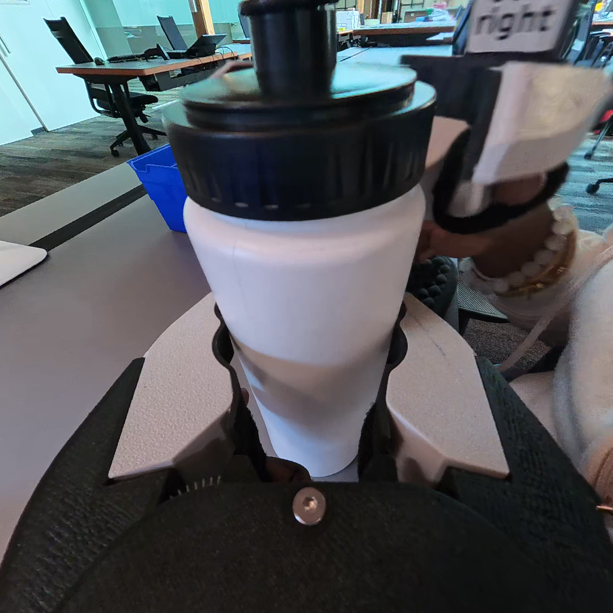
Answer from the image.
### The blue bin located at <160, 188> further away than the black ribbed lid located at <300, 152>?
yep

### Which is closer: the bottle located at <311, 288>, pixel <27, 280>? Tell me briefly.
Looks like the bottle located at <311, 288>.

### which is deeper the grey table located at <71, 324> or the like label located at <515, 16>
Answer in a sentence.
The grey table is the more distant one.

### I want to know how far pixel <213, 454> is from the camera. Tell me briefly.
67 mm.

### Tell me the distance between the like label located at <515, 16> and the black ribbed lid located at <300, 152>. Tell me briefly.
Roughly 163 mm in a straight line.

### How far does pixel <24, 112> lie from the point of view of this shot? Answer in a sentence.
Its depth is about 3635 mm.

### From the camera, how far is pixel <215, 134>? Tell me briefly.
Roughly 52 mm.

